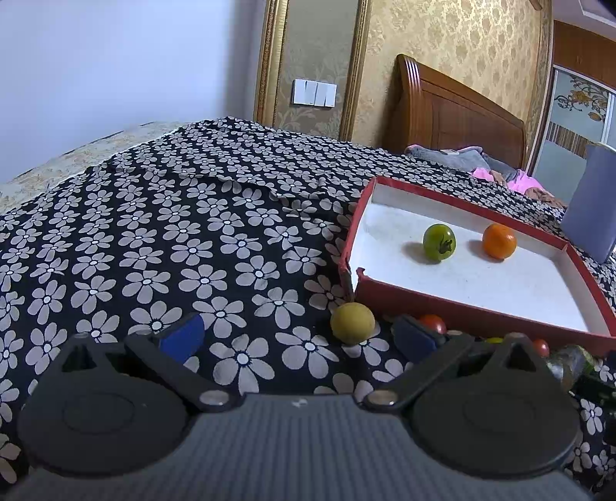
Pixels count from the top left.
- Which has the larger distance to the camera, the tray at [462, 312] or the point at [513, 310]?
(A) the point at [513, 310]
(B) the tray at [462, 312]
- A
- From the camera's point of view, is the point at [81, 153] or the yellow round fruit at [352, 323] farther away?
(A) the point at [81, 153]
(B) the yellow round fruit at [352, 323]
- A
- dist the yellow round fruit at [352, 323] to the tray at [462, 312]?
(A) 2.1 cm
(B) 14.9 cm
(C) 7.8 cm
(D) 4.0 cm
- C
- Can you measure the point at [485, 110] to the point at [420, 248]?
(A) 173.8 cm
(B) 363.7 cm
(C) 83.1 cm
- A
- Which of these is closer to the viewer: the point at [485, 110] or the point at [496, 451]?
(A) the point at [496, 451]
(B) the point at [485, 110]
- A
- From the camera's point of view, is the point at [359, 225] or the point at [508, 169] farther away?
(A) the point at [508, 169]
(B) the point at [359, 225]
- A
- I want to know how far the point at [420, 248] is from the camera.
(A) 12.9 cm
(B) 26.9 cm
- B
